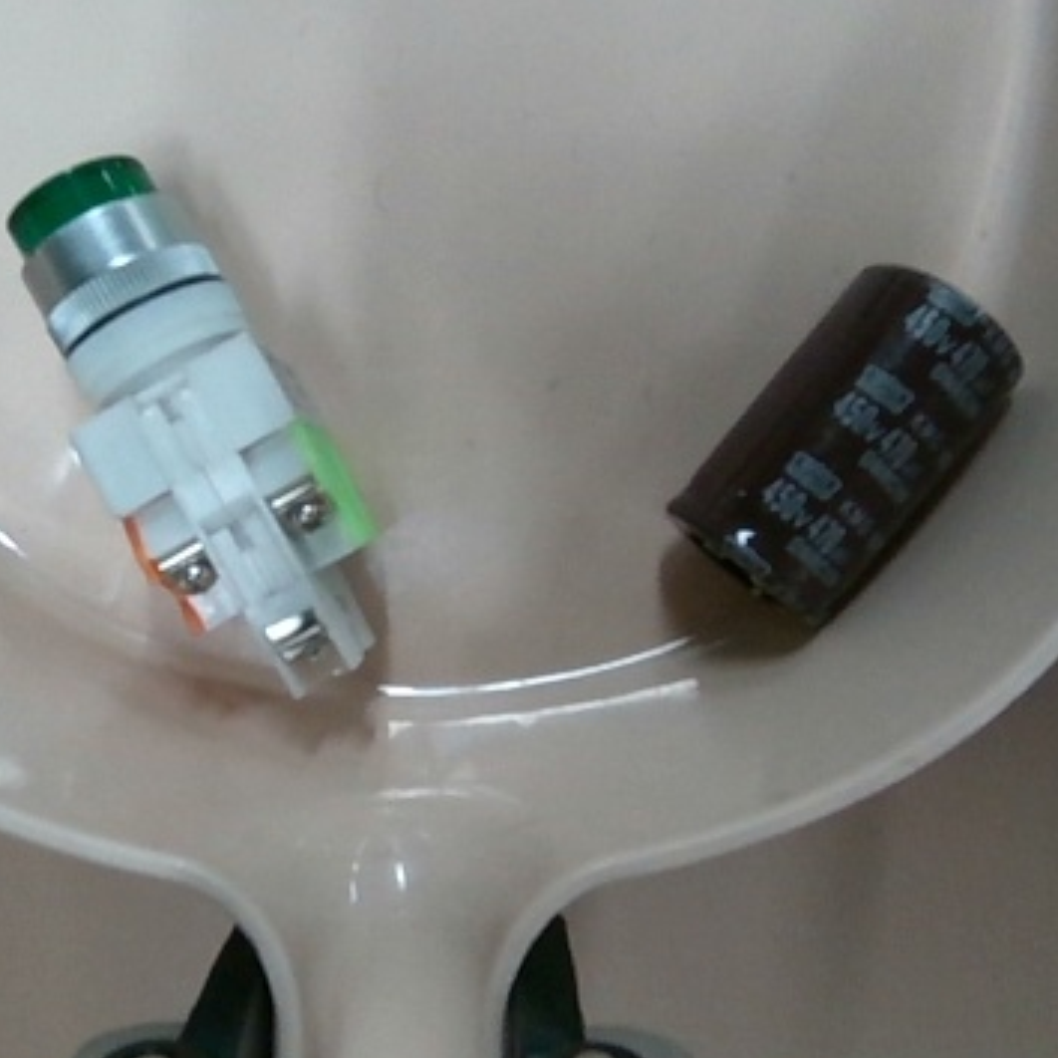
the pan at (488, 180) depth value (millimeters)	201
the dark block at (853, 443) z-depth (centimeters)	19
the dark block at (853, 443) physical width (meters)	0.03
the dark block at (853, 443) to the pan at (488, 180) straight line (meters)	0.08
